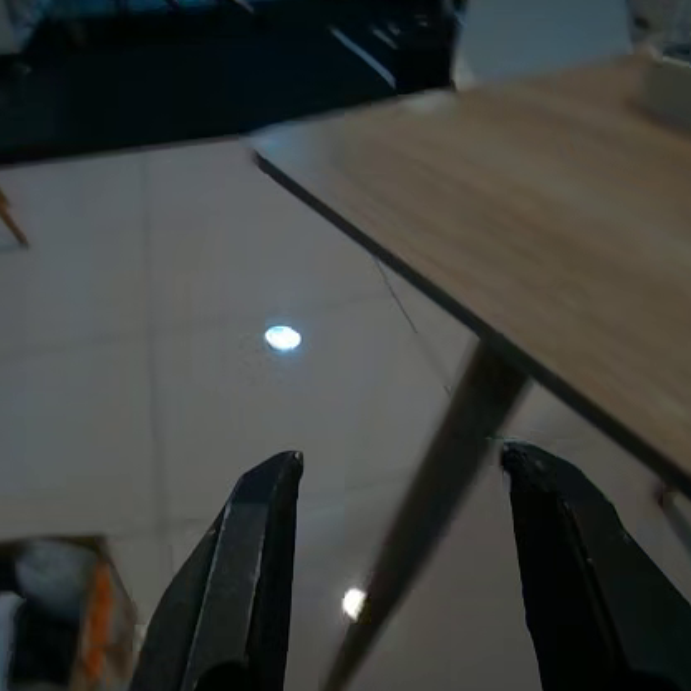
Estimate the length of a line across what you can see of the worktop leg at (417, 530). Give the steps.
Actual span: about 3.6 cm
Edge pixels: (395, 519), (437, 540)
Span in pixels = sqrt((437 - 395)^2 + (540 - 519)^2) = 47 px
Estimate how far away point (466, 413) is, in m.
0.45
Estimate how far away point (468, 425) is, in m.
0.46
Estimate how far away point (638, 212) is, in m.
0.30
